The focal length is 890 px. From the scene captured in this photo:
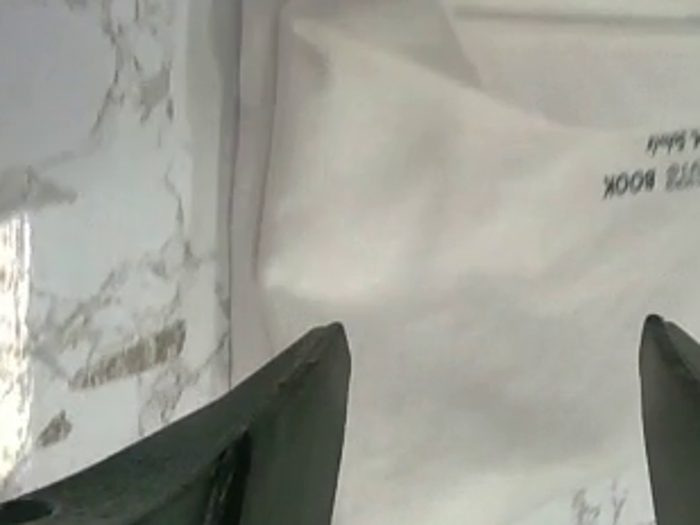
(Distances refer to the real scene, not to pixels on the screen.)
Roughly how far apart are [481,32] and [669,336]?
0.296 ft

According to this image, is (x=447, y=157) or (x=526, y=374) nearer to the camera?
(x=447, y=157)

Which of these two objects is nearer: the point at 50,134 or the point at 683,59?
the point at 50,134

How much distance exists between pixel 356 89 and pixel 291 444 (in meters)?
0.100

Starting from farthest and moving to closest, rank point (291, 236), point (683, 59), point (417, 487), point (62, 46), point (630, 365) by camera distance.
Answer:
point (630, 365)
point (417, 487)
point (683, 59)
point (291, 236)
point (62, 46)

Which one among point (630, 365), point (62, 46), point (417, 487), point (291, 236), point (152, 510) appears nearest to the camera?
point (152, 510)

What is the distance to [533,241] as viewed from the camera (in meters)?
0.239

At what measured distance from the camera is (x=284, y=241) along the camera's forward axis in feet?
0.660

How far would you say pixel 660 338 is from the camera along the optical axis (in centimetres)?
13.1

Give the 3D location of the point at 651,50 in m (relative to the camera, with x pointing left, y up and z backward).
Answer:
(-0.077, 0.055, -0.219)

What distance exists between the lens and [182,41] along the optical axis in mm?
188

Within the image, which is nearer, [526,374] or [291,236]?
[291,236]

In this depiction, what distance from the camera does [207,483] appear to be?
0.086 meters

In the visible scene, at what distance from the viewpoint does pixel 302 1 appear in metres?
0.178

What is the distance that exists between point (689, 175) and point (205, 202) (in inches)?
5.79

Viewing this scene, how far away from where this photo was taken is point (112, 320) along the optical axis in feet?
0.657

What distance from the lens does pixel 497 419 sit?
10.03 inches

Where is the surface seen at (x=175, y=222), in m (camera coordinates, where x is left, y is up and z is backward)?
(0.037, 0.009, -0.201)

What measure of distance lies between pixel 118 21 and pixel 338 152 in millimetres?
51

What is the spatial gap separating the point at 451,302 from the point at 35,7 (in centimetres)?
11.8

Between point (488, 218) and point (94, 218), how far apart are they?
96mm

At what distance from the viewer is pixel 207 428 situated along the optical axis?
10.1cm

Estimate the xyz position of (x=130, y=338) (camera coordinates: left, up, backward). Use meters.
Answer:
(0.047, -0.016, -0.204)
